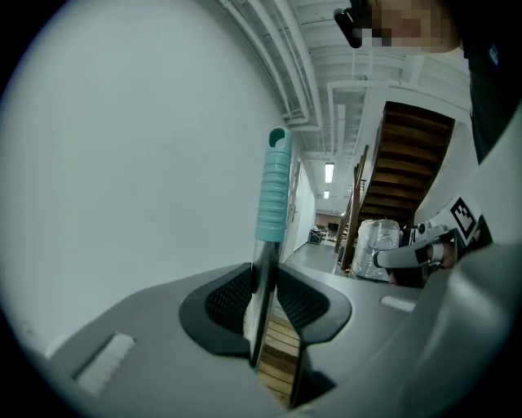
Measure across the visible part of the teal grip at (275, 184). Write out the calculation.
Physical size ≈ 2.1 cm
Edges: (262, 183), (287, 186)
Size in pixels = √((287 - 262)² + (186 - 183)²) = 25 px
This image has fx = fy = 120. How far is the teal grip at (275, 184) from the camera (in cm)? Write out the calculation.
Distance = focal length · physical size / size in pixels = 120 · 2.1 / 25 = 10.1 cm
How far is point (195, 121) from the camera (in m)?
0.539
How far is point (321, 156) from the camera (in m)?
2.369
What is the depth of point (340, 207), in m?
4.139
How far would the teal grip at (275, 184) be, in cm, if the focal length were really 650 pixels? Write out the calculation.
Distance = focal length · physical size / size in pixels = 650 · 2.1 / 25 = 54.6 cm
